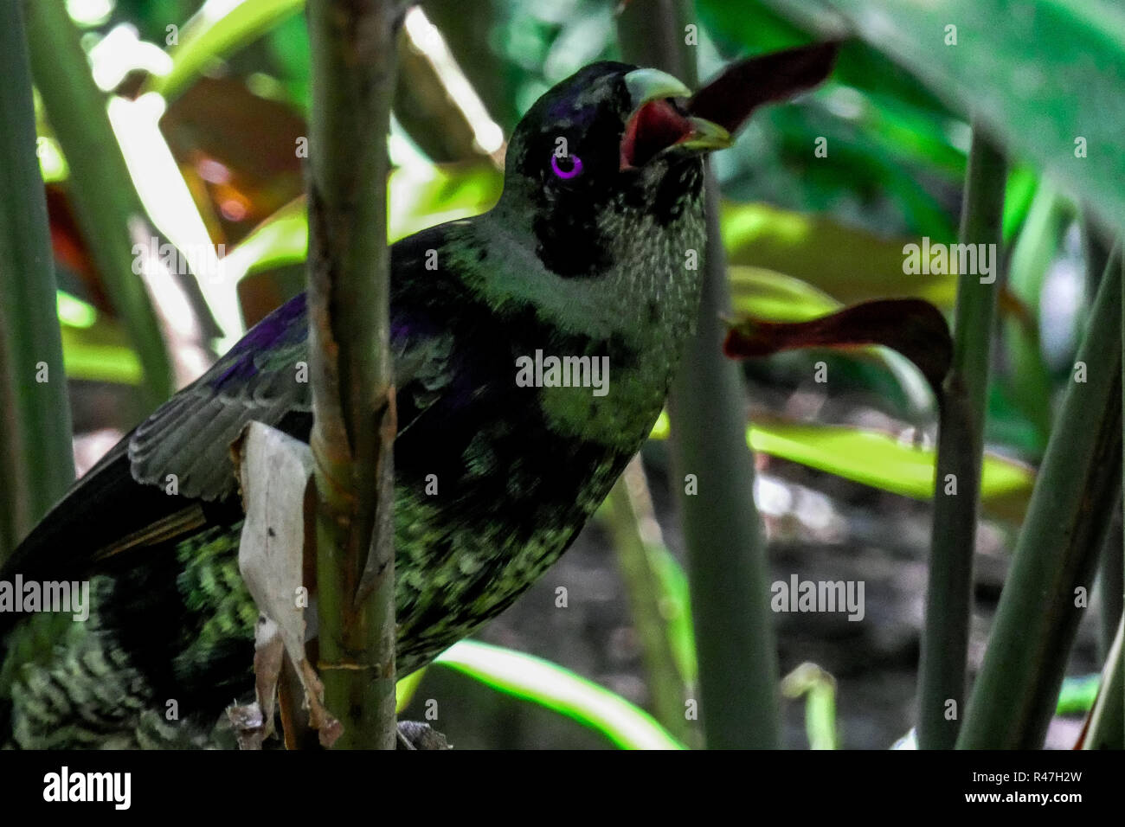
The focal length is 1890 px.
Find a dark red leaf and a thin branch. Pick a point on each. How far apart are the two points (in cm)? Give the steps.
Dark red leaf: at (858, 330), depth ≈ 46.9 cm
Thin branch: at (959, 463), depth ≈ 47.5 cm
Offset across the image ≈ 4.2 cm
Depth offset = 47.5 - 46.9 = 0.6 cm
Total distance = √(offset across the image² + depth offset²) = √(4.2² + 0.6²) = 4.2 cm
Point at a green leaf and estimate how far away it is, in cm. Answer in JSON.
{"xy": [880, 461], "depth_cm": 67.8}
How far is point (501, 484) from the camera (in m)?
0.515
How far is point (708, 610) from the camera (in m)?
0.513
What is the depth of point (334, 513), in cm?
36.2
